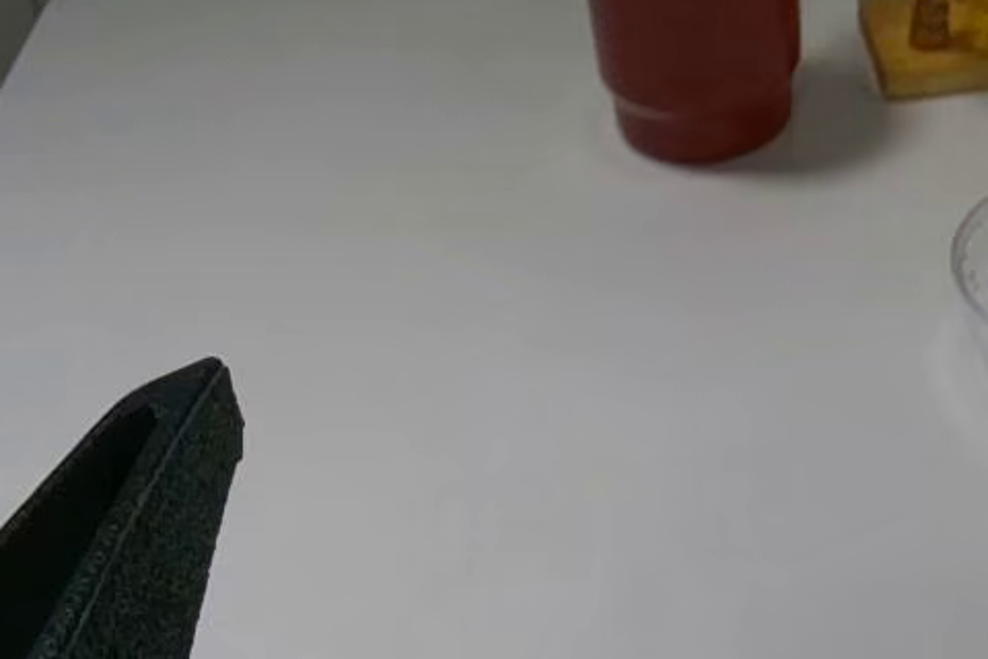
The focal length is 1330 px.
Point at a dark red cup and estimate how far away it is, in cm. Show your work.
Pixel: (690, 1)
Endpoints: (589, 9), (797, 9)
Span in pixels = 797 - 589 = 208 px
True span ≈ 7.3 cm
Depth = focal length × true span / span in pixels = 1330 × 7.3 / 208 = 46.7 cm
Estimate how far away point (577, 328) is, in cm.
44.4
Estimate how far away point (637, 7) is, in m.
0.460
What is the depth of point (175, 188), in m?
0.537
